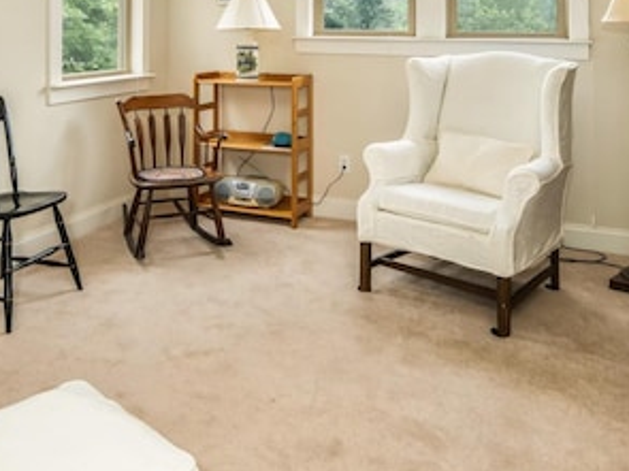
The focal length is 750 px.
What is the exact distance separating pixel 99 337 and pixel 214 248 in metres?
1.27

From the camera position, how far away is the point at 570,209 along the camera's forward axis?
173 inches

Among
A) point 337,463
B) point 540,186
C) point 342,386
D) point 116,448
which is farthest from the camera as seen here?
point 540,186

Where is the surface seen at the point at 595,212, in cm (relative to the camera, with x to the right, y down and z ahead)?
(149, -15, 436)

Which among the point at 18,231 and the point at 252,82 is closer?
the point at 18,231

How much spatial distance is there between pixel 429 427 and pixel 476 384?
0.36 meters

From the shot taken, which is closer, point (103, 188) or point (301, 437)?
point (301, 437)

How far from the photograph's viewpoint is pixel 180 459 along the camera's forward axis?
4.82 ft

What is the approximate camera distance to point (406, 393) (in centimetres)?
262

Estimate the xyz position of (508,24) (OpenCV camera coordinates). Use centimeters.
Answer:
(108, -121, 434)

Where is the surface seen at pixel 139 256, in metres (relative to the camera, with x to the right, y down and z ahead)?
(-0.91, 0.11, 3.80)

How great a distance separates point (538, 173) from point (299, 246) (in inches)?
57.7

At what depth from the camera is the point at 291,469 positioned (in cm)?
215

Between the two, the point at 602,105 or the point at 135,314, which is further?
the point at 602,105

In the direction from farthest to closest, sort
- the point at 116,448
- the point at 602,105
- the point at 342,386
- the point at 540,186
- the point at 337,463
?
the point at 602,105 → the point at 540,186 → the point at 342,386 → the point at 337,463 → the point at 116,448

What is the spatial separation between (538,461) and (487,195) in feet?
4.66

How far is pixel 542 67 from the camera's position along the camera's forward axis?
3.49 metres

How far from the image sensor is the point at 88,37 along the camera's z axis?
4155 mm

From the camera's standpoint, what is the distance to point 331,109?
4.67 m

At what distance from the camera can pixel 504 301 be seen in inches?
121

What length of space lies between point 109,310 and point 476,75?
203 cm

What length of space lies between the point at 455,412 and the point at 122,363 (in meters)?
1.13

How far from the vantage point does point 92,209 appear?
4.30 meters
